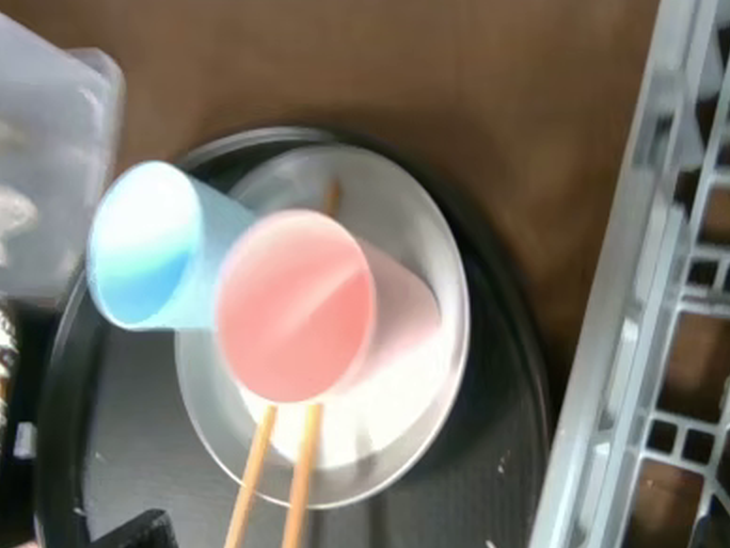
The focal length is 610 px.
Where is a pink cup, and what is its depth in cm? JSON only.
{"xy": [326, 309], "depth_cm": 26.7}
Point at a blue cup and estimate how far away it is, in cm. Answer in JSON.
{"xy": [168, 228], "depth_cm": 30.8}
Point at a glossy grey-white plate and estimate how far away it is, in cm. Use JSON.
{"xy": [384, 419], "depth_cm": 31.2}
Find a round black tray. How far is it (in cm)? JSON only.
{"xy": [125, 464], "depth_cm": 40.0}
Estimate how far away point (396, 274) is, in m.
0.256
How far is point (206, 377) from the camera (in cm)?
35.9
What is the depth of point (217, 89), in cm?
40.2
